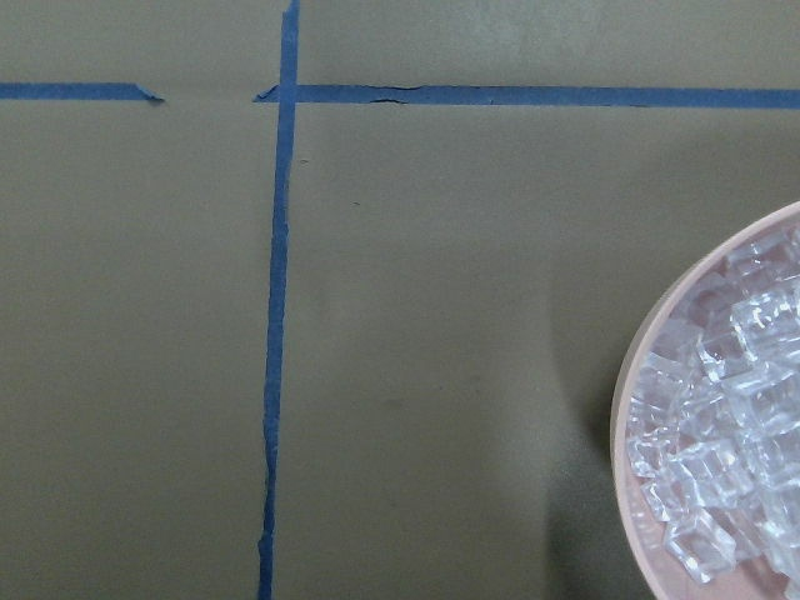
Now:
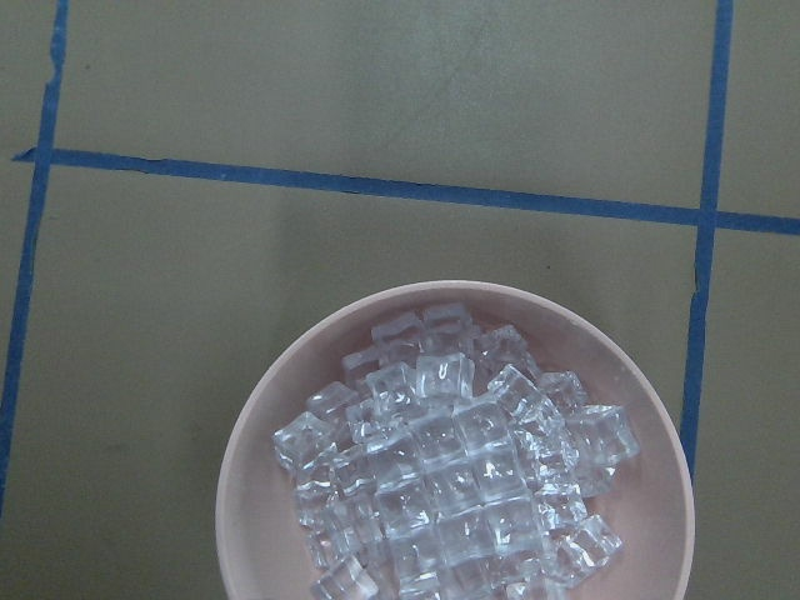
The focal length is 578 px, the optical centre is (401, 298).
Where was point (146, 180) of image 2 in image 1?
[404, 112]
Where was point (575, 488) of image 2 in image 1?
out of view
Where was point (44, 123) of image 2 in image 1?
[285, 57]
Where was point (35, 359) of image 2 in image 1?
[298, 315]
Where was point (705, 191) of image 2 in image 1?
out of view
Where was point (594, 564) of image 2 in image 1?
out of view
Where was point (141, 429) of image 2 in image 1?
[419, 383]
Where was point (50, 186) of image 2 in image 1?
[298, 127]
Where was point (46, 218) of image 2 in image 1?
[297, 162]
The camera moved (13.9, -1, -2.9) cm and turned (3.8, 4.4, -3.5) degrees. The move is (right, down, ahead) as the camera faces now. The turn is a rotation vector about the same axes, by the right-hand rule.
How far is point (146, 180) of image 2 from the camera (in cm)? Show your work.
In image 1: (404, 112)
Lens distortion: small
Without the rotation = (404, 112) rotated by (-3.8, -4.4, 3.5) degrees = (370, 152)
Shift in x = 370 - 146 = 224 px
Pixels from centre = 370 - 401 = -31 px
Depth = (focal length · move right - pixels from centre · move ahead) / shift = (578 · 13.9 - (-31) · (-2.9)) / 224 = (8034.2 - 89.9) / 224 = 7944.3 / 224 = 35.5 cm
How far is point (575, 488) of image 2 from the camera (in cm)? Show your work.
In image 1: out of view, so can't triangulate
Depth by eye ≈ 28.6 cm
